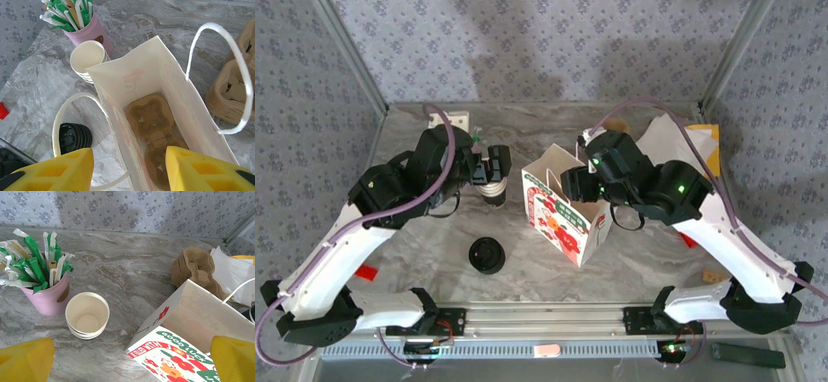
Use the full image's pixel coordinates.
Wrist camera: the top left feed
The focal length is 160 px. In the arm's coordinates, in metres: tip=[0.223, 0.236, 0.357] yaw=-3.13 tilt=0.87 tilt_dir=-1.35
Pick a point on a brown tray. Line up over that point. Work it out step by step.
Brown tray: at (153, 127)
Going straight down, the gripper lands at: (161, 159)
Offset right in the image ≈ -0.011 m
Offset up in the image ≈ 0.074 m
Image right, in the arm's axes = (cos(yaw), sin(yaw)) = (cos(-3.13), sin(-3.13)) = (-1.000, -0.012)
Image up, in the arm's axes = (-sin(yaw), cos(yaw)) = (0.012, -1.000)
Move = offset right · image right + offset up · image up = -0.011 · (-1.000, -0.012) + 0.074 · (0.012, -1.000) = (0.012, -0.074) m
Target = tip + move = (0.223, 0.236) + (0.012, -0.074) = (0.235, 0.162) m
Length of the move = √(0.012² + (-0.074)²) = 0.075 m
Lined up before the move (within 0.02 m)? 0.075 ≥ 0.02, so no
